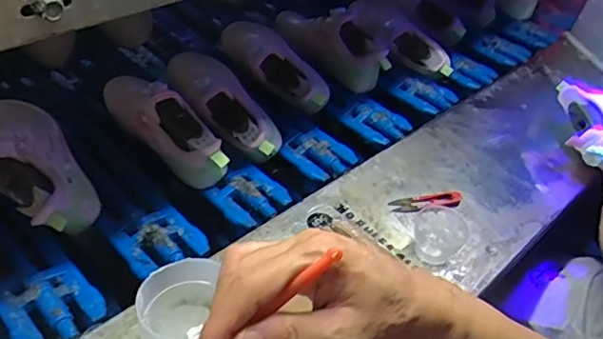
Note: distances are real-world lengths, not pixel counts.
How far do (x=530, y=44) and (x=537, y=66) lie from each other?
0.664 ft

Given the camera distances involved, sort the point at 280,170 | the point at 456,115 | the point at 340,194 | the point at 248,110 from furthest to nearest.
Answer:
1. the point at 280,170
2. the point at 456,115
3. the point at 248,110
4. the point at 340,194

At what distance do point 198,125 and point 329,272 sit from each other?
451 mm

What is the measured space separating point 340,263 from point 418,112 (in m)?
0.69

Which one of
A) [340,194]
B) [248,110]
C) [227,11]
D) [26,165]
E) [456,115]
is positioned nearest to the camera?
[26,165]

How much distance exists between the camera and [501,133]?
85.9cm

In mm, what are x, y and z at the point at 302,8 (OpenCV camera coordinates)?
(3, -368, 1224)

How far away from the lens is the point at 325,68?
966 mm

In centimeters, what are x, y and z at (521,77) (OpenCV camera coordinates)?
(40.1, -16.7, 97.7)

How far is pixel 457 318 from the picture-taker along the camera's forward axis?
30.9cm

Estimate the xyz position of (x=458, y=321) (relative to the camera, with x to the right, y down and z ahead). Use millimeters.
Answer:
(91, 87, 309)

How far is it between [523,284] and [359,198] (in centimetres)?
31.4

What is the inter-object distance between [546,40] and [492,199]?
609 millimetres

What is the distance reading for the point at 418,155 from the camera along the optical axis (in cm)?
78.6

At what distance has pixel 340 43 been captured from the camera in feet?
3.05

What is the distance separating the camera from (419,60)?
975 mm

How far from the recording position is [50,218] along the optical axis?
604 mm

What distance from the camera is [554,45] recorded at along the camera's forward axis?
1.18 metres

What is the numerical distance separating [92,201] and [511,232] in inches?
21.12

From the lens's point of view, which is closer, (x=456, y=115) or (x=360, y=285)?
(x=360, y=285)

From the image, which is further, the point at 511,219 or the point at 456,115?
the point at 456,115

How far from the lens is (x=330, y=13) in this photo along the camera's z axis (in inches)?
36.77

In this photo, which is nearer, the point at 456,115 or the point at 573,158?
the point at 573,158
